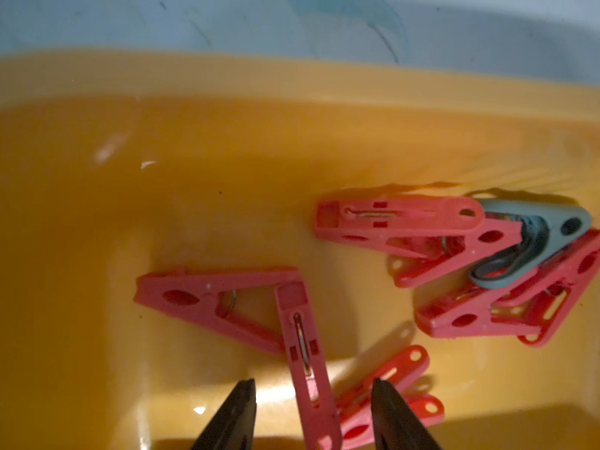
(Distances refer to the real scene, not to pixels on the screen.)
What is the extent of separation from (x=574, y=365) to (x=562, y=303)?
0.044m

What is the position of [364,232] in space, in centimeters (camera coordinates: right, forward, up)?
(2.4, 9.3, -0.3)

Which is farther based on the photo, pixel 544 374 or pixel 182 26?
pixel 544 374

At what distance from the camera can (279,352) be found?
0.099 m

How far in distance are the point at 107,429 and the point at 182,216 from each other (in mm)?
80

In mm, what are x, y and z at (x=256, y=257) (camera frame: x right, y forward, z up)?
(-17, 100, -13)

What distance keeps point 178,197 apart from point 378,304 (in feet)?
0.291

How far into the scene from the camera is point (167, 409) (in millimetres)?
100

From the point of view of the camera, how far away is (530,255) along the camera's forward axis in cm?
10.0

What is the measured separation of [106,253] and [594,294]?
216 millimetres

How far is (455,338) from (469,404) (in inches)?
1.35

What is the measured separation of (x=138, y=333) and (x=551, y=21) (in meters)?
0.213

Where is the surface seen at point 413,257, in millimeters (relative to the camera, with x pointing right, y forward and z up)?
(48, 104, -13)

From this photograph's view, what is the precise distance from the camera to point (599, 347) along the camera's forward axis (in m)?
0.117

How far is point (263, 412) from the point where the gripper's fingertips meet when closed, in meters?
0.031

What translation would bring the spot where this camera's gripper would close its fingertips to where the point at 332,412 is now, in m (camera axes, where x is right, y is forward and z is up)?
(0.007, -0.004, -0.009)

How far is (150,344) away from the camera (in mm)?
97

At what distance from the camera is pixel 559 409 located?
0.120 meters

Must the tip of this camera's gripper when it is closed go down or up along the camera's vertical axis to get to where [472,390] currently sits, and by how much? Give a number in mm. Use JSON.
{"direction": "down", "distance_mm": 21}

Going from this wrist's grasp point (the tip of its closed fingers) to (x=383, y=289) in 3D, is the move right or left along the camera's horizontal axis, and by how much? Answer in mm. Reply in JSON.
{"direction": "right", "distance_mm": 31}

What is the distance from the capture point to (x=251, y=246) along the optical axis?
3.92 inches

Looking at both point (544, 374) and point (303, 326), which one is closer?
point (303, 326)

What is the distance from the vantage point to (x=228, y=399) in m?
0.079

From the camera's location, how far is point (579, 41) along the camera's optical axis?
0.113m
